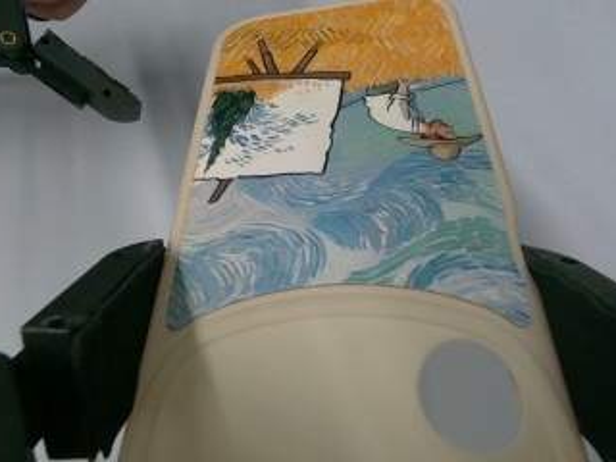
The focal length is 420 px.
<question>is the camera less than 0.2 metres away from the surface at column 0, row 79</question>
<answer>No.</answer>
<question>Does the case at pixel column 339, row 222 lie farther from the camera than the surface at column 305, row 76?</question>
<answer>No.</answer>
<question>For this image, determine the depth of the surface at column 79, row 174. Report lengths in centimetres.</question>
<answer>26.2 centimetres.</answer>
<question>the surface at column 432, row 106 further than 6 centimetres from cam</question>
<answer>Yes.</answer>
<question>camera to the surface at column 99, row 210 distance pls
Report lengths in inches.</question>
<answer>9.6 inches.</answer>
